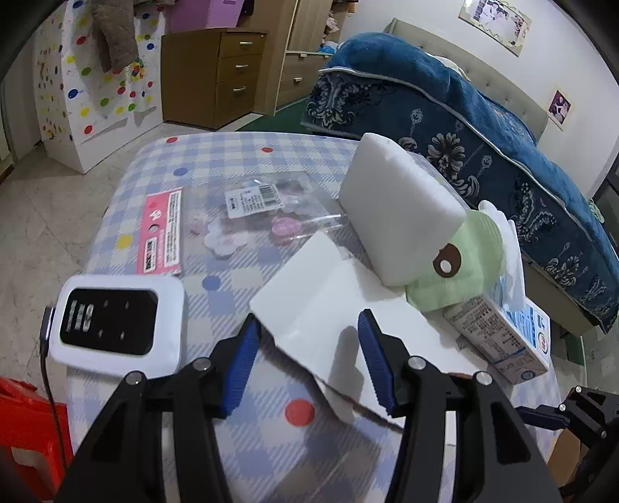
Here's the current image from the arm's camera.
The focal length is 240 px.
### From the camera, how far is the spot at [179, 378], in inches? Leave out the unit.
2.6

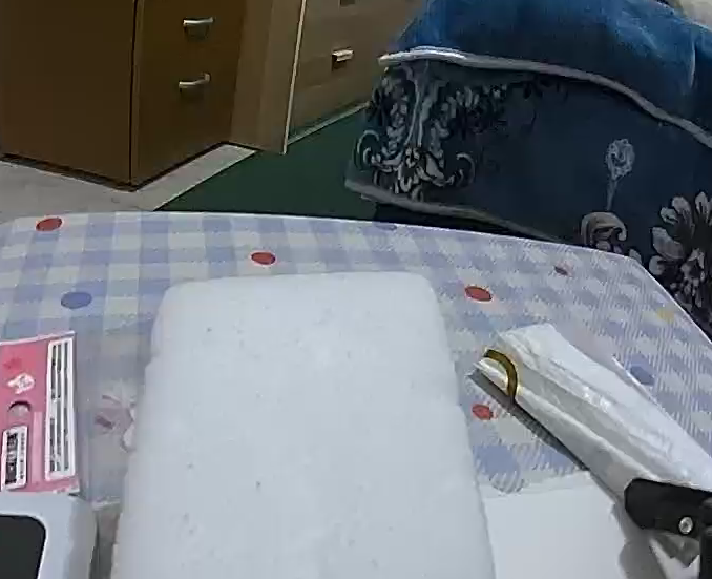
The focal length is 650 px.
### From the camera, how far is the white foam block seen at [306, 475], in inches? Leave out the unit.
4.4

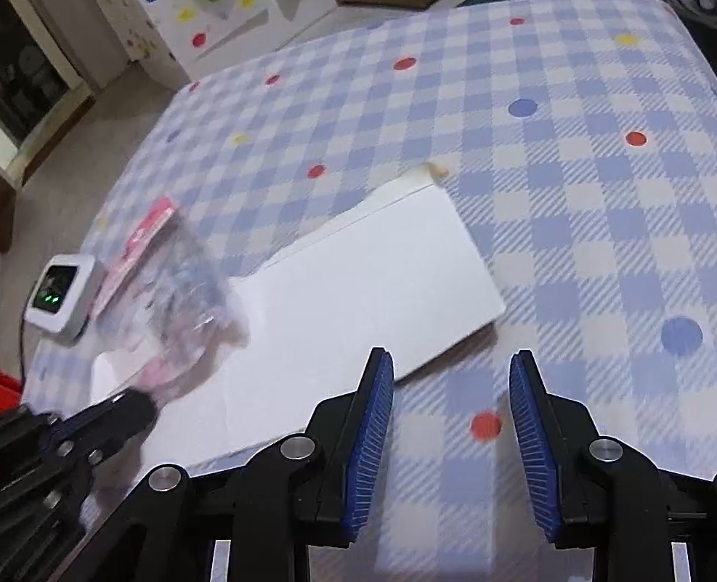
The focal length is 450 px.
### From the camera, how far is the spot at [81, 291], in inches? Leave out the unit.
9.8

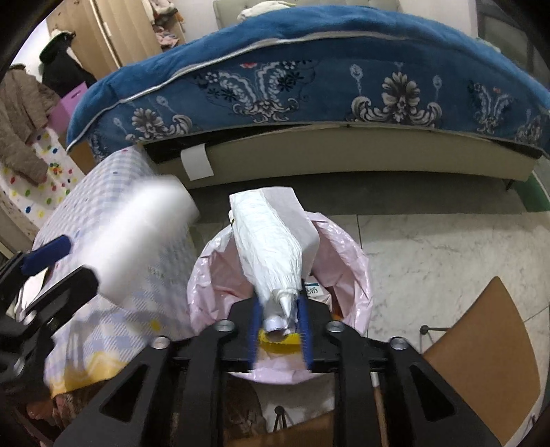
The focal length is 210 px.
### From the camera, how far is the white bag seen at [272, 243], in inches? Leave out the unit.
4.8

